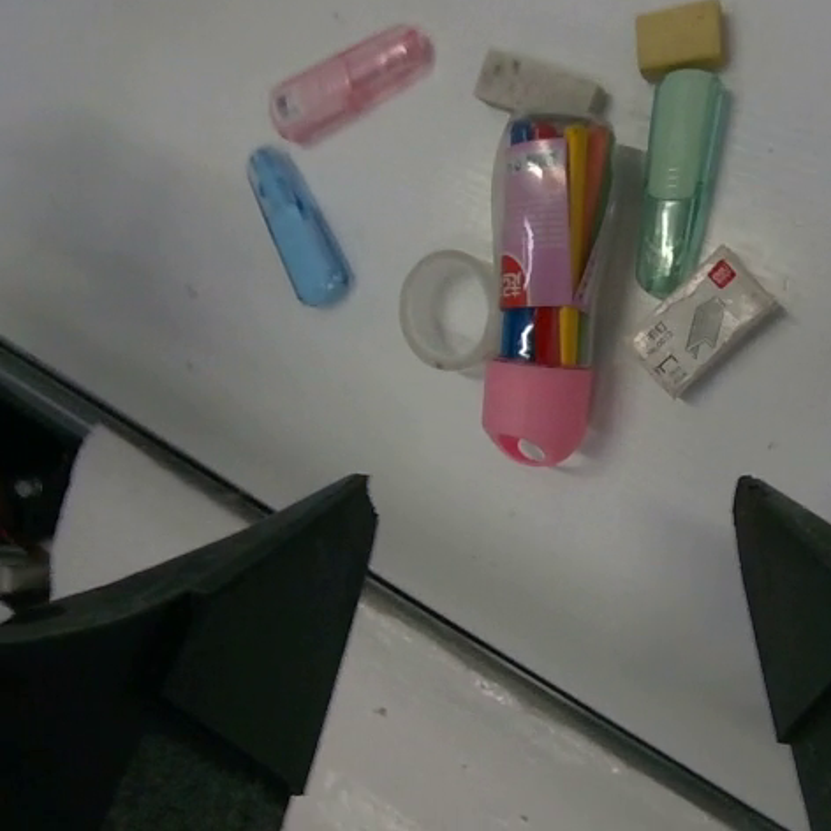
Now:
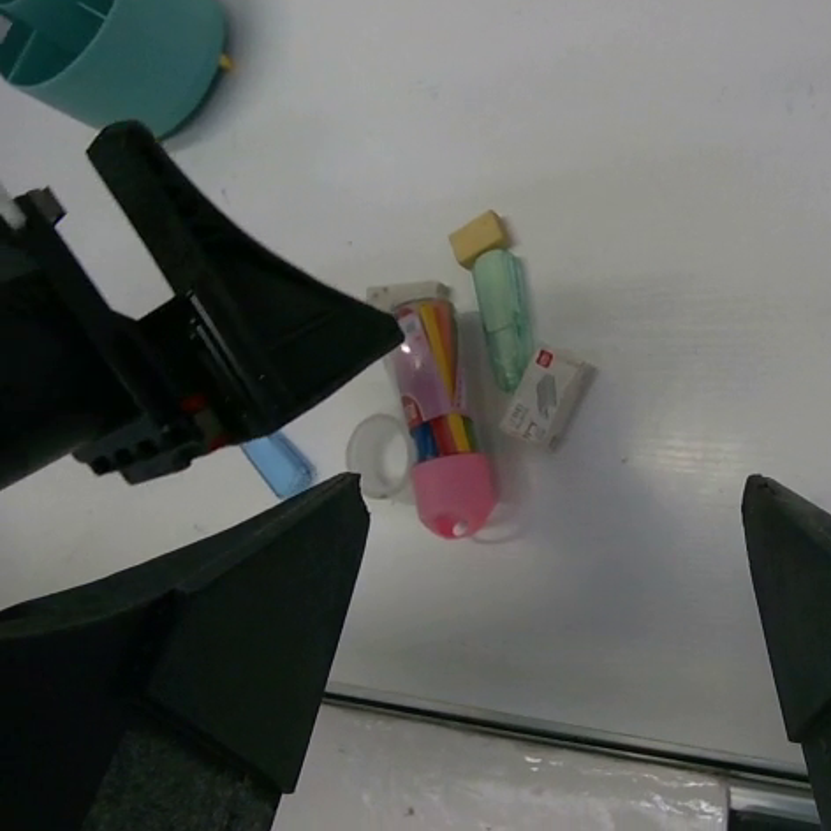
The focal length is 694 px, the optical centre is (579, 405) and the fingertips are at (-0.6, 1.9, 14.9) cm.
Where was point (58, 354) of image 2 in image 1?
out of view
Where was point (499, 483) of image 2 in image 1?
[596, 406]
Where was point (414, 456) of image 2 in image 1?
[497, 336]
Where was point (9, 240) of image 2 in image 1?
out of view
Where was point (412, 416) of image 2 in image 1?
[513, 291]
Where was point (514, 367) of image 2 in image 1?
[672, 262]
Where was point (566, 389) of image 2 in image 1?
[734, 331]
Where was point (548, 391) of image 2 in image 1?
[709, 322]
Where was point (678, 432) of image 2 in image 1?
out of view
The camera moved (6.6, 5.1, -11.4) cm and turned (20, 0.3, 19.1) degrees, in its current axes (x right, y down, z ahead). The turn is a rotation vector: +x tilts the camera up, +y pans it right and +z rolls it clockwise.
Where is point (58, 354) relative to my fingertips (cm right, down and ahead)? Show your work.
Match in image 1: out of view, so can't triangulate
Depth ≈ 20.3 cm
Right of the camera ≈ -15.5 cm
Down from the camera ≈ -1.5 cm
Offset = (right, down, depth) - fingertips = (-15.5, -1.5, 20.3) - (-0.6, 1.9, 14.9) = (-14.9, -3.4, 5.4) cm
Between the fingers? no
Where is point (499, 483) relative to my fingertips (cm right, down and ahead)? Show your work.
Match in image 1: (596, 406)
Lens distortion: small
Without the rotation = (596, 406) rotated by (-20, -0.3, -19.1) degrees = (635, 648)
Shift in y = 648 - 483 = 165 px
Pixels from centre = 648 - 405 = 243 px
Depth = (focal length × move down - pixels from centre × move ahead) / shift = (694 × 5.1 - 243 × (-11.4)) / 165 = (3539.4 - (-2770.2)) / 165 = 6309.6 / 165 = 38.2 cm
Right of the camera = (x - centre x) × depth / focal length = (499 - 579) × 38.2 / 694 = -4.4 cm
Down from the camera = (y - centre y) × depth / focal length = (483 - 405) × 38.2 / 694 = 4.3 cm
Offset = (right, down, depth) - fingertips = (-4.4, 4.3, 38.2) - (-0.6, 1.9, 14.9) = (-3.8, 2.4, 23.3) cm
Between the fingers? no
